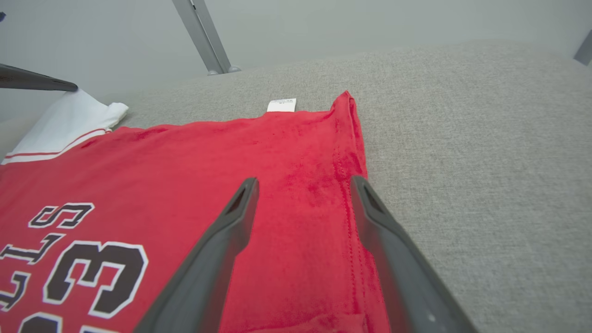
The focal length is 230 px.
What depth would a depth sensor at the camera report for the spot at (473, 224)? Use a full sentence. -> Measured from the camera, the spot at (473, 224) is 0.129 meters away.
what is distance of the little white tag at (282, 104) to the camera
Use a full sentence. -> Relative to the camera, the little white tag at (282, 104) sits at a depth of 0.229 meters.
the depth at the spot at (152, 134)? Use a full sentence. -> The estimated depth of the spot at (152, 134) from the camera is 0.221 meters.
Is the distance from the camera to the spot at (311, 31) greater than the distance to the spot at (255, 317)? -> yes
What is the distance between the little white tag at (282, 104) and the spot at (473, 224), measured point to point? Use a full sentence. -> Measured point to point, the little white tag at (282, 104) and the spot at (473, 224) are 0.180 meters apart.
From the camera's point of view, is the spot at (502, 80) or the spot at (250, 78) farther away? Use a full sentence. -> Of the two, the spot at (250, 78) and the spot at (502, 80), the farther is the spot at (250, 78).
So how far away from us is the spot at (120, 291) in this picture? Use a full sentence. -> The depth of the spot at (120, 291) is 0.136 meters.
